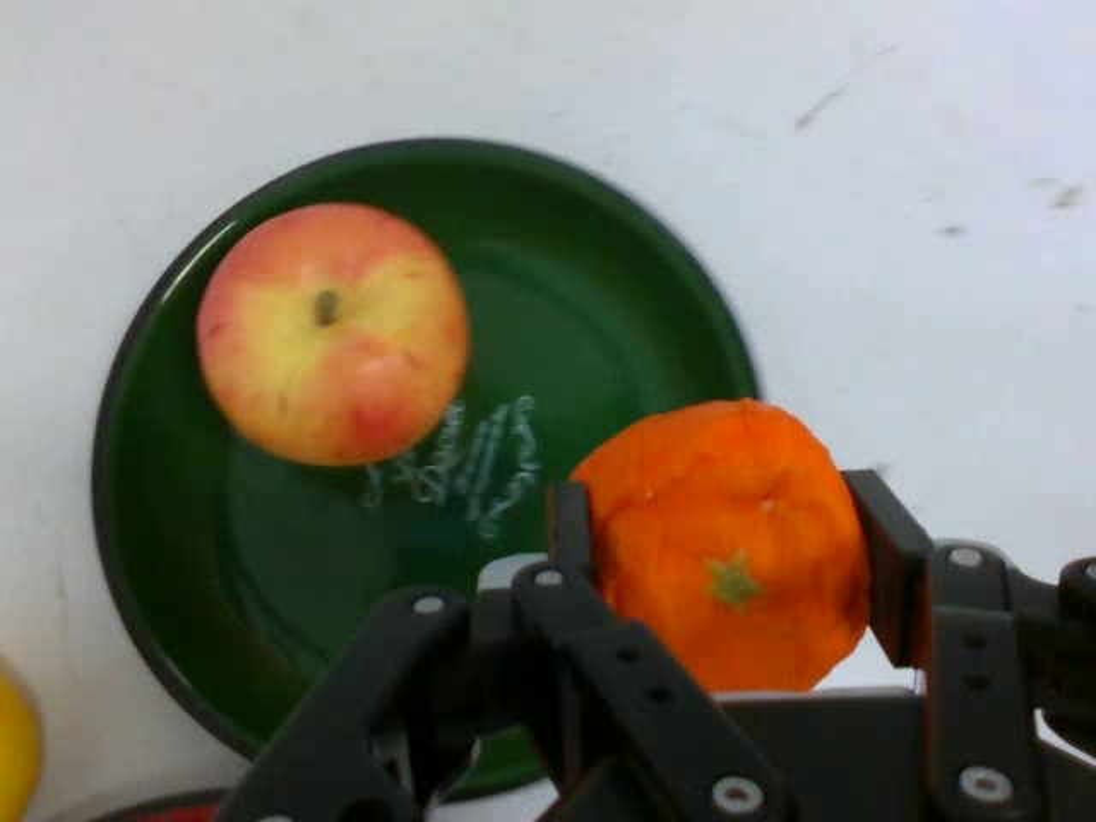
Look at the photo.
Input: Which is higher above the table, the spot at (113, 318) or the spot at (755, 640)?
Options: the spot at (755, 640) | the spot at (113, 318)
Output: the spot at (755, 640)
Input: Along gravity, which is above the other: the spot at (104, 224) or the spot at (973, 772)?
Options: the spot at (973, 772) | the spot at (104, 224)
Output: the spot at (973, 772)
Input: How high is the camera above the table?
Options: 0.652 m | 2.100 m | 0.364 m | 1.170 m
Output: 0.364 m
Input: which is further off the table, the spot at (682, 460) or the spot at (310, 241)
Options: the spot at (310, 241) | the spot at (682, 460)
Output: the spot at (682, 460)
